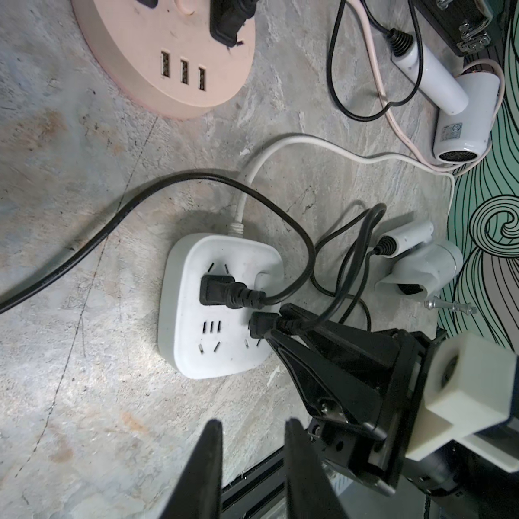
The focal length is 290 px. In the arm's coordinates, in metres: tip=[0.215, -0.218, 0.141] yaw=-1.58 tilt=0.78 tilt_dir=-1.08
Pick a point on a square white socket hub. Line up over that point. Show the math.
Square white socket hub: pixel (205, 343)
Going straight down, the gripper lands at: (122, 325)
Offset right in the picture ≈ 0.044 m
Offset up in the picture ≈ -0.014 m
Picture right, in the arm's axes = (cos(yaw), sin(yaw)) = (cos(-1.58), sin(-1.58)) = (-0.009, -1.000)
Picture up, in the arm's axes = (-sin(yaw), cos(yaw)) = (1.000, -0.009)
Move = offset right · picture right + offset up · picture up = 0.044 · (-0.009, -1.000) + (-0.014) · (1.000, -0.009) = (-0.014, -0.044) m
New position = tip + move = (0.215, -0.218) + (-0.014, -0.044) = (0.201, -0.262) m
Length of the move = √((-0.014)² + (-0.044)²) = 0.046 m
Lined up to begin with (within 0.02 m)? 0.046 ≥ 0.02, so no
